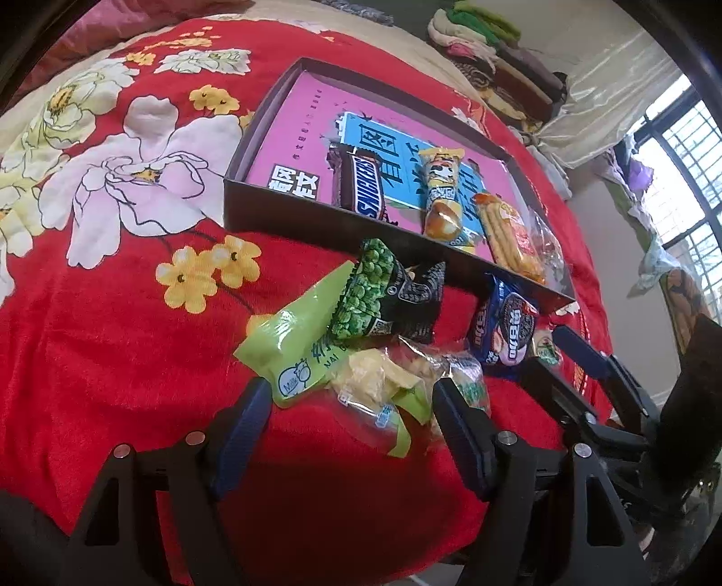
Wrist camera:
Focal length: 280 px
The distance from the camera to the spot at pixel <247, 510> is 8.7cm.
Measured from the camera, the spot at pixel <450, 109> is 37.0cm away.
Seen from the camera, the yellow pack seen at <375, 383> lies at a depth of 11.7cm.
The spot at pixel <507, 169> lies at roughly 30.5cm from the camera.
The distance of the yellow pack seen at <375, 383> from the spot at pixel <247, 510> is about 8.0cm.
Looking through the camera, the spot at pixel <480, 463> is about 6.6cm away.
